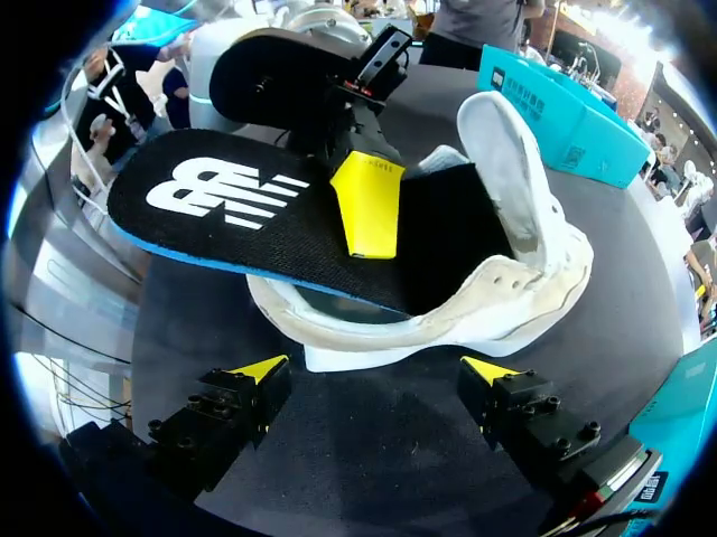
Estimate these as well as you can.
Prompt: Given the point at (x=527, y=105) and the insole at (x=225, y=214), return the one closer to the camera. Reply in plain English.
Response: the insole at (x=225, y=214)

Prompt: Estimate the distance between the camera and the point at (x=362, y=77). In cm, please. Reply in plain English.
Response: Depth: 9.2 centimetres.

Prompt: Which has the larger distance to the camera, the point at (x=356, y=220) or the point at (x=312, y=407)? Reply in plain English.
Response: I think the point at (x=312, y=407).

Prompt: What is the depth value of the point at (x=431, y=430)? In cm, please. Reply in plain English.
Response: It's 15.3 centimetres away.

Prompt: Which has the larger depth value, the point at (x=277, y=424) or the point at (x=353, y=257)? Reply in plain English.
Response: The point at (x=277, y=424), by depth.

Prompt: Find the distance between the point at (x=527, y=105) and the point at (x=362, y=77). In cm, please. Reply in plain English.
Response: The distance is about 40.8 centimetres.

